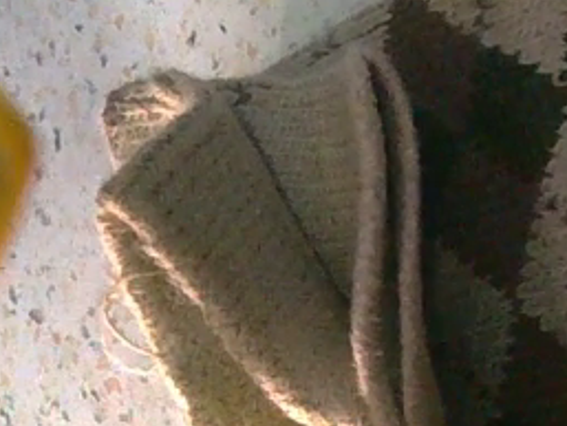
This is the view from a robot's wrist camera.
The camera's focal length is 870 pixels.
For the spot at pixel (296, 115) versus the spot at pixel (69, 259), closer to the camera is the spot at pixel (296, 115).
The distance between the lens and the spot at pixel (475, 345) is 3.9 inches.
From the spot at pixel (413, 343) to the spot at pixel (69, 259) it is 3.5 inches.
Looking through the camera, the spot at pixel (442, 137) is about 3.9 inches away.
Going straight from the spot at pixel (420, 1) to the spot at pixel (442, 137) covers 0.7 inches.
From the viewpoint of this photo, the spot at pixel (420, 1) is 4.0 inches away.
